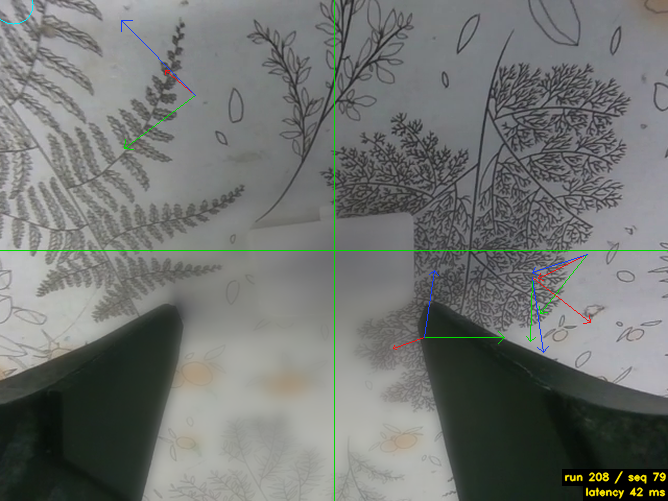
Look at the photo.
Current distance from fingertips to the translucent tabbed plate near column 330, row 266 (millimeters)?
21
